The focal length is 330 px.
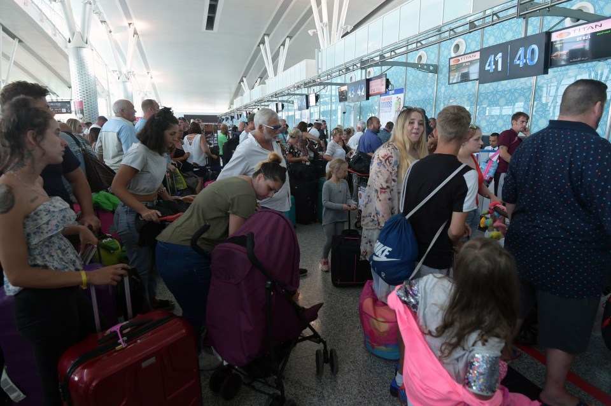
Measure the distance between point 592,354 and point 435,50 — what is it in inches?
346

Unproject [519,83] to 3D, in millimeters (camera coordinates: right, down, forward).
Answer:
(4607, -2567, 7004)

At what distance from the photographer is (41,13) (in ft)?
52.8

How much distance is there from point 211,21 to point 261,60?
10.2 metres

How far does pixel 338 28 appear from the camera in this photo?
1384 centimetres

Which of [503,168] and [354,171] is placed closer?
[354,171]

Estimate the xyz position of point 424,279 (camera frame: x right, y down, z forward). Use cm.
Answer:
(51, 33, 141)

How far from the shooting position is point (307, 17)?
1830 centimetres

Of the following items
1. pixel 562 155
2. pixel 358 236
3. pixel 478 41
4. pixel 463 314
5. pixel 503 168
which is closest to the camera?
pixel 463 314

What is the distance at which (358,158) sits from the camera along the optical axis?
15.3ft

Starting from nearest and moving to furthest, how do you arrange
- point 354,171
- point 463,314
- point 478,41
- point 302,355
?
point 463,314 → point 302,355 → point 354,171 → point 478,41

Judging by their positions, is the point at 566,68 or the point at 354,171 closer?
the point at 354,171

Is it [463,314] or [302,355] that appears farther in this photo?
[302,355]

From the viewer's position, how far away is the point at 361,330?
8.96 ft

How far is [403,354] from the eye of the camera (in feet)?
6.03

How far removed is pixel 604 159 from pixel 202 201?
2.10 meters

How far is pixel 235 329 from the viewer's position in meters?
1.66

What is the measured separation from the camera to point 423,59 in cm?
971

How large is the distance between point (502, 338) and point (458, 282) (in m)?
0.26

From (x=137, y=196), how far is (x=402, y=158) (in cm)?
203

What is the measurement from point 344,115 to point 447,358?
14048mm

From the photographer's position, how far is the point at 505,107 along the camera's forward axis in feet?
24.1

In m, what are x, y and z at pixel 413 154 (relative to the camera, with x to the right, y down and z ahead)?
(0.87, -0.39, 2.63)
